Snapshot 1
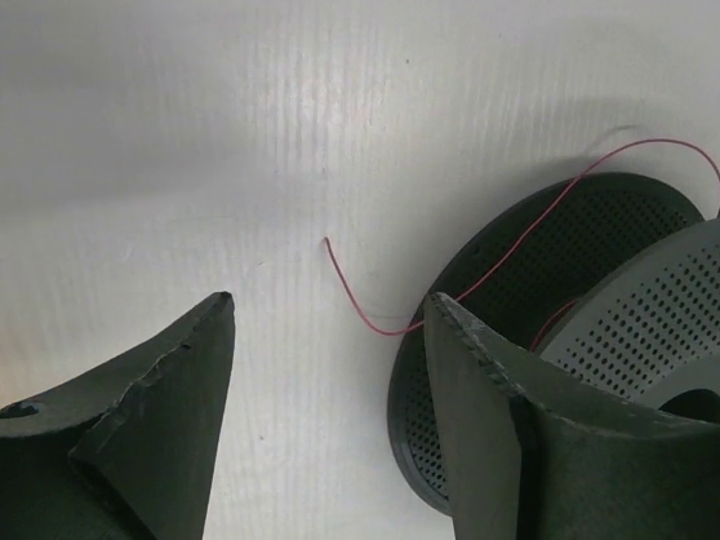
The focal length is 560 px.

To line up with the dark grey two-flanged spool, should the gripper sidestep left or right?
right

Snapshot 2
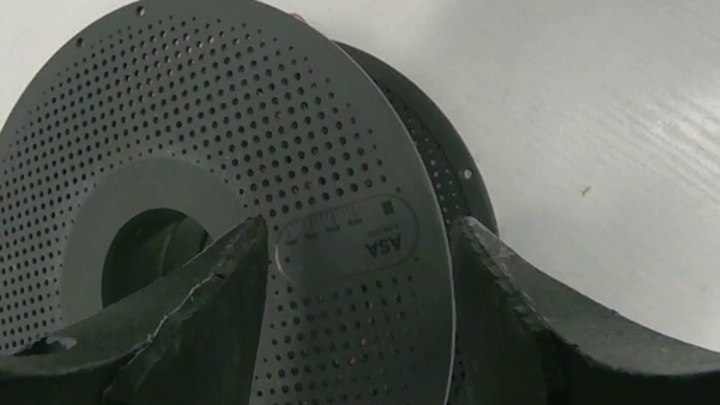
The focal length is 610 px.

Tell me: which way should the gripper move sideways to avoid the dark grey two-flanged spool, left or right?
right

